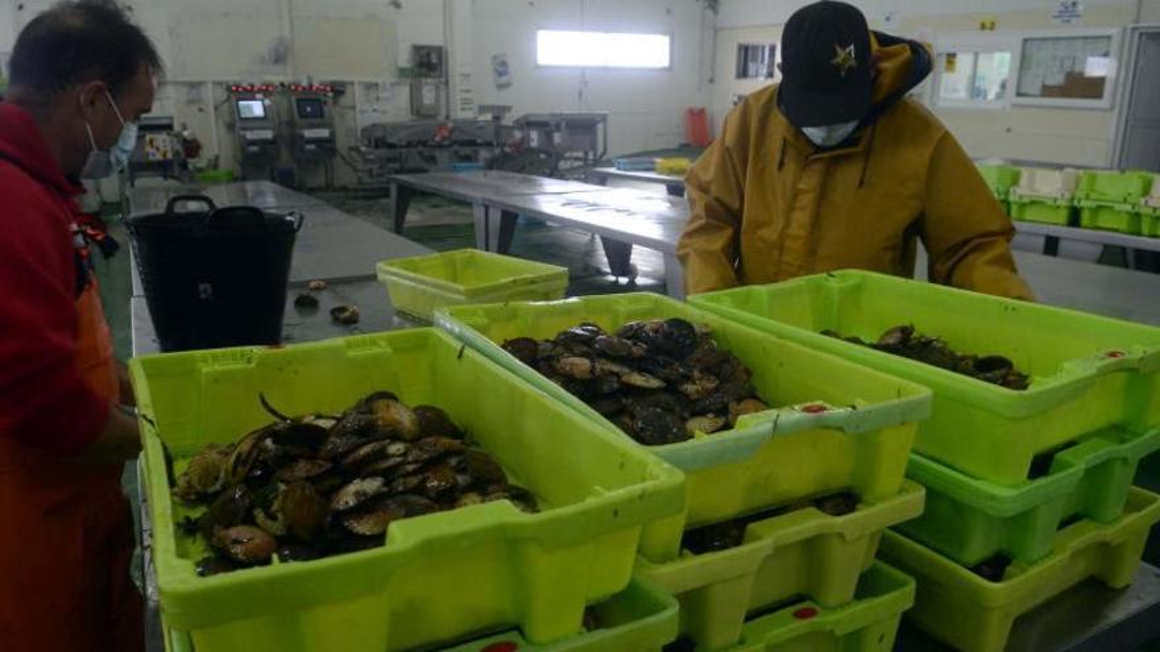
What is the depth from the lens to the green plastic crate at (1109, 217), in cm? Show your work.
Edge pixels: (1078, 213), (1140, 220)
Physical size across the view ≈ 33.8 cm
Size in pixels = √((1140 − 1078)² + (220 − 213)²) = 62 px
Focal length ≈ 850 px
Depth = focal length × physical size / size in pixels = 850 × 33.8 / 62 = 463.4 cm
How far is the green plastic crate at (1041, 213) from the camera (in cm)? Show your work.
Edge pixels: (1009, 208), (1073, 214)
Physical size across the view ≈ 37.6 cm
Size in pixels = √((1073 − 1009)² + (214 − 208)²) = 64 px
Depth = focal length × physical size / size in pixels = 850 × 37.6 / 64 = 499.4 cm
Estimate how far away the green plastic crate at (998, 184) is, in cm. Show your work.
Edge pixels: (979, 172), (1019, 172)
Physical size across the view ≈ 24.0 cm
Size in pixels = 1019 − 979 = 40 px
Depth = focal length × physical size / size in pixels = 850 × 24.0 / 40 = 510.0 cm
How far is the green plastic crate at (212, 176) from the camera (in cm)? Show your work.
Edge pixels: (195, 176), (234, 176)
Physical size across the view ≈ 39.4 cm
Size in pixels = 234 − 195 = 39 px
Depth = focal length × physical size / size in pixels = 850 × 39.4 / 39 = 858.7 cm
